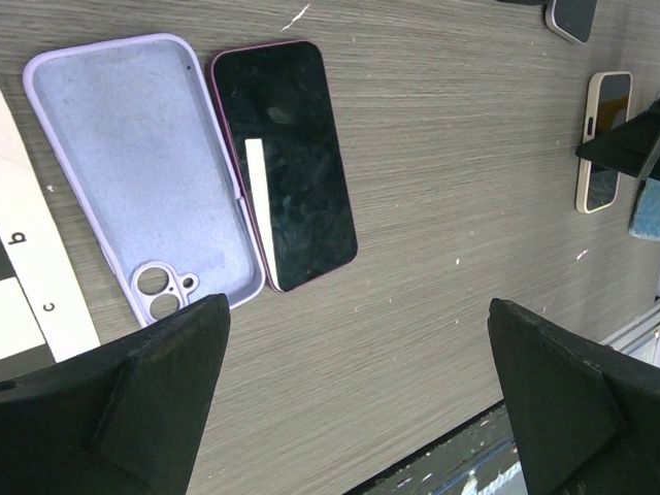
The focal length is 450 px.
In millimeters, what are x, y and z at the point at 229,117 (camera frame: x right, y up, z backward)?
(-54, 71, -249)

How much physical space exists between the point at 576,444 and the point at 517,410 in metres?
0.035

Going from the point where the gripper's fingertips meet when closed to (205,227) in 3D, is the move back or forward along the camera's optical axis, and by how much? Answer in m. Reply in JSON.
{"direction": "forward", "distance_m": 0.111}

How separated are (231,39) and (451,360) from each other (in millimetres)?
337

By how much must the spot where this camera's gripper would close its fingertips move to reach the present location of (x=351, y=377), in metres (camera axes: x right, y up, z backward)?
(0.009, -0.087, -0.211)

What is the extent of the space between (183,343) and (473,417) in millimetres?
448

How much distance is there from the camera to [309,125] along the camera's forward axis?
0.275 metres

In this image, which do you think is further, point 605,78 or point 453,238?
point 605,78

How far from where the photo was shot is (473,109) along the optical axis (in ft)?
1.183

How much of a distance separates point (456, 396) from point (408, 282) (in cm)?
16.3

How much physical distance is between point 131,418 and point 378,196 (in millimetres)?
259

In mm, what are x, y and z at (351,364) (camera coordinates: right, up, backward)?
(18, -94, -356)

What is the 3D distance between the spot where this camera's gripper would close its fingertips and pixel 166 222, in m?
0.142

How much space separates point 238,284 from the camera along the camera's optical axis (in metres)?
0.281

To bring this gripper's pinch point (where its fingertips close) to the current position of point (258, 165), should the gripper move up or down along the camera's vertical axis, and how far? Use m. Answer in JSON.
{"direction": "up", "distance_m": 0.067}

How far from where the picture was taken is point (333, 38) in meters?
0.277

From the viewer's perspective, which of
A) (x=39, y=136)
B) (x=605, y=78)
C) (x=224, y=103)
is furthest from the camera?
(x=605, y=78)

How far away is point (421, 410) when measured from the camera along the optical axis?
1.385ft

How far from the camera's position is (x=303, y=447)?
1.146 feet

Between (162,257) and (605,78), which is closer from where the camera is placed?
(162,257)

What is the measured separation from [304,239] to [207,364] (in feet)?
0.547

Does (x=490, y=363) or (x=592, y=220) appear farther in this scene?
(x=592, y=220)

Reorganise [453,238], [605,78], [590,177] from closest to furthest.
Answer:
[453,238] < [605,78] < [590,177]

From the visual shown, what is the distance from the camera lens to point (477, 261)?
413 millimetres

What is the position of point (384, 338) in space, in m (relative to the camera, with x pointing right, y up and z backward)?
(0.046, -0.076, -0.370)

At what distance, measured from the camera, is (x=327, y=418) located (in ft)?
1.169

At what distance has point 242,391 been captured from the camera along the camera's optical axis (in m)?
0.306
